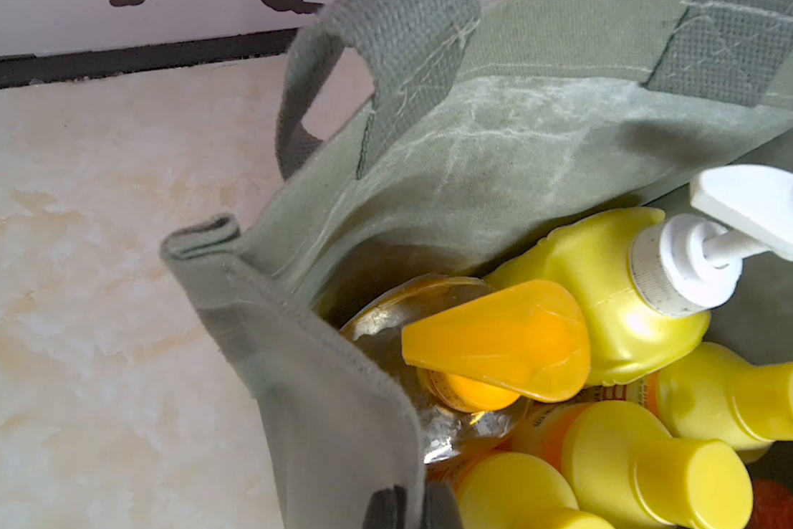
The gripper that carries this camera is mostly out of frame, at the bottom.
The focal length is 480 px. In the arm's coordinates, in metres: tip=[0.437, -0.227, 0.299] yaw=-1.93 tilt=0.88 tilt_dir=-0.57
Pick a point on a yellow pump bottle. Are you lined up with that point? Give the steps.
Yellow pump bottle: pixel (603, 289)
Spot straight below the gripper: (308, 473)
Error right in the picture: about 0.100 m
Error up in the picture: about 0.070 m
Picture right, in the arm's axes = (cos(yaw), sin(yaw)) = (cos(-1.93), sin(-1.93)) = (-0.352, -0.936)
Picture up, in the arm's axes = (-sin(yaw), cos(yaw)) = (0.936, -0.352)
Move = error right * picture right + error up * picture up = 0.100 * (-0.352, -0.936) + 0.070 * (0.936, -0.352) = (0.030, -0.118) m
New position = tip + move = (0.437, -0.227) + (0.030, -0.118) = (0.467, -0.345) m
Distance to move = sqrt(0.030^2 + (-0.118)^2) = 0.122 m
Lined up (within 0.02 m)? 0.122 >= 0.02, so no
